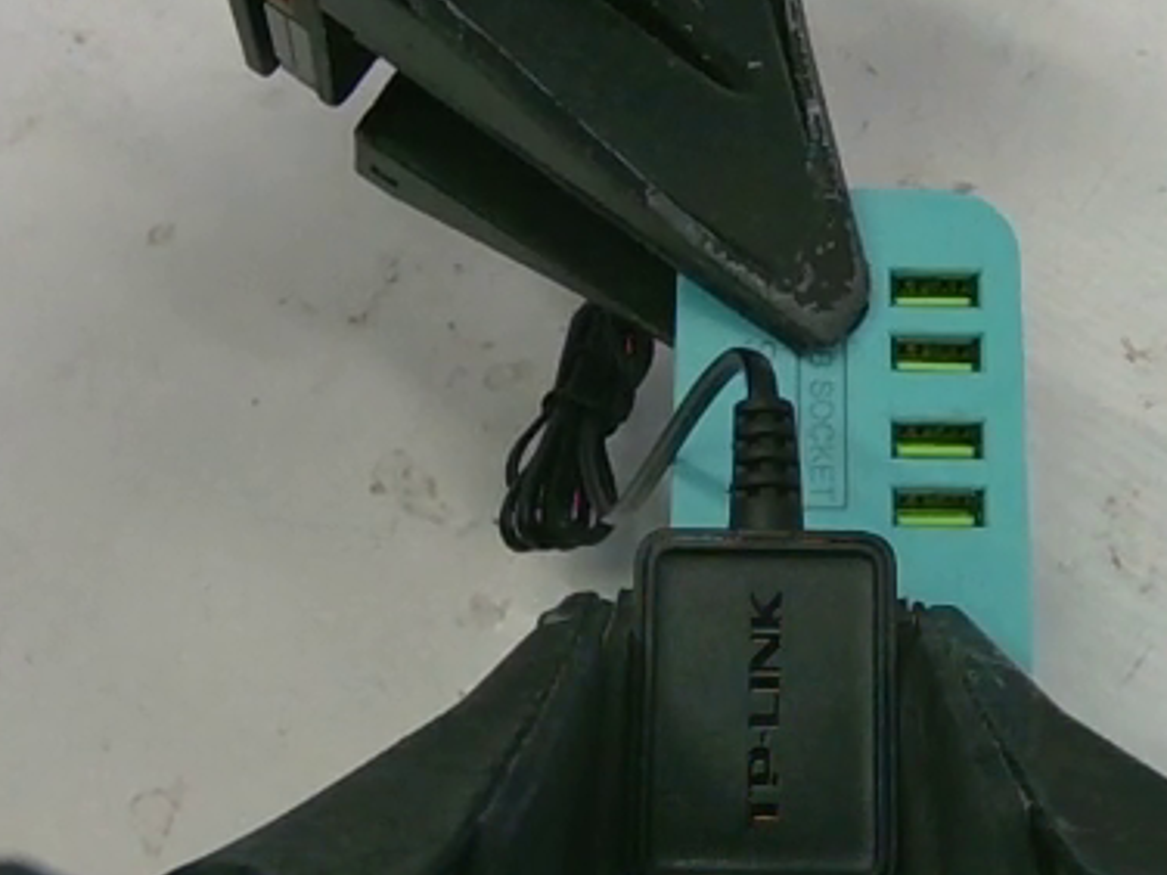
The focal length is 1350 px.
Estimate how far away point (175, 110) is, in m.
0.343
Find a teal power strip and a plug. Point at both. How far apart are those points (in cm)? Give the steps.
Teal power strip: pixel (910, 401), depth ≈ 18.4 cm
Plug: pixel (765, 718), depth ≈ 12.6 cm
Offset in the image plane ≈ 3.7 cm
Depth offset = 18.4 − 12.6 = 5.8 cm
Straight-line distance = √(offset in the image plane² + depth offset²) = √(3.7² + 5.8²) = 6.9 cm
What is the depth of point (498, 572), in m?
0.275
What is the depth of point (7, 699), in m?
0.272
